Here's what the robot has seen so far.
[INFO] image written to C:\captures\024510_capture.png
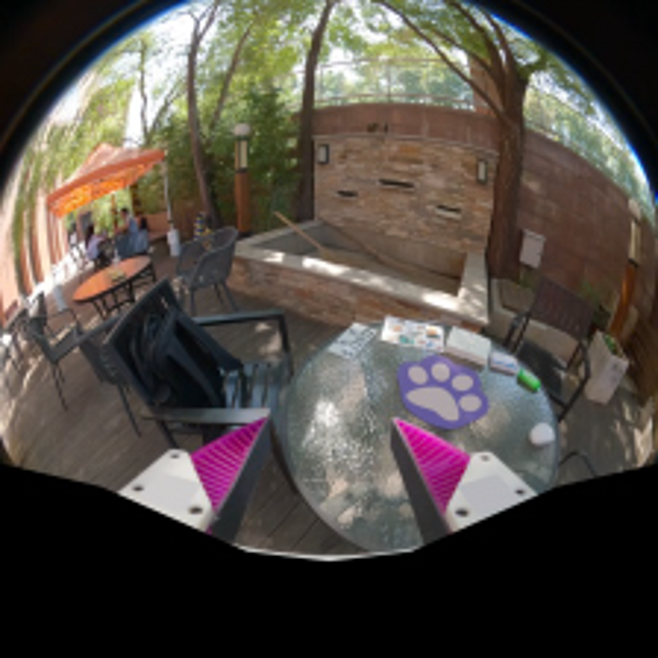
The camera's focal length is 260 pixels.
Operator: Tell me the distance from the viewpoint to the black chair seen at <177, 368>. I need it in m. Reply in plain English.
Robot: 0.71 metres.
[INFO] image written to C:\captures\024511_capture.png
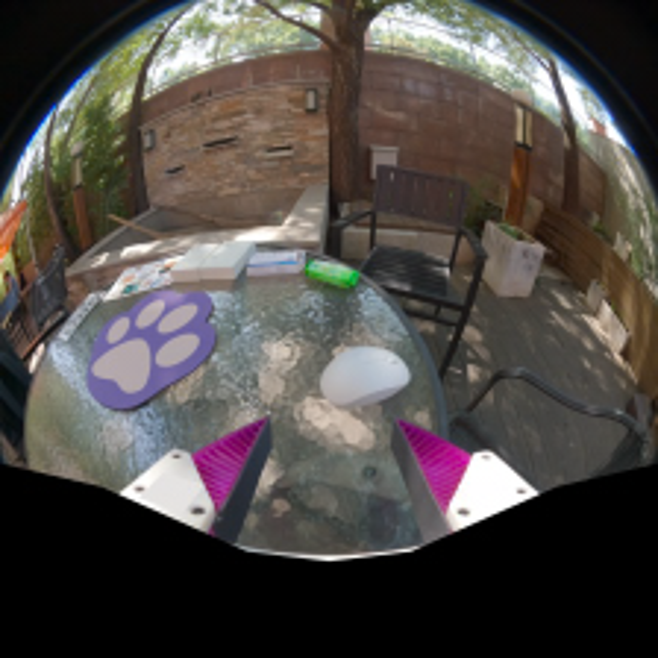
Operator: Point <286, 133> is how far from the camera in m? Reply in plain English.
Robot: Close to 2.25 metres.
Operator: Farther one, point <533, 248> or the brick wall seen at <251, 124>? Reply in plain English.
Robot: The brick wall seen at <251, 124> sits farther back.
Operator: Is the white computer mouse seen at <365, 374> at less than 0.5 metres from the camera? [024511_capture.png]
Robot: Yes.
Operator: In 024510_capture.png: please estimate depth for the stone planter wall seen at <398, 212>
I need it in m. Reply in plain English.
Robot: Roughly 3.11 metres.
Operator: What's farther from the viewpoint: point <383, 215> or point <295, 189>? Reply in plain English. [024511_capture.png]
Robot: Point <295, 189> is the more distant one.
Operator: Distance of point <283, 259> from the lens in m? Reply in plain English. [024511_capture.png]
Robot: Roughly 0.46 metres.
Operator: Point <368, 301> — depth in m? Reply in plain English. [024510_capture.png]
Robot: It's about 1.85 metres away.
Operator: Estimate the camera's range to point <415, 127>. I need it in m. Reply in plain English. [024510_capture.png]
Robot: Its depth is about 2.52 metres.
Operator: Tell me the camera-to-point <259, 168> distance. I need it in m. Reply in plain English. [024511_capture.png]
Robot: About 2.53 metres from the camera.
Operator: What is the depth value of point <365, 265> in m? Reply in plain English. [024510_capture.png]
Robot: Roughly 3.23 metres.
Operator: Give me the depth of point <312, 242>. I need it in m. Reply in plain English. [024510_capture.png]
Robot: 3.21 metres from the camera.
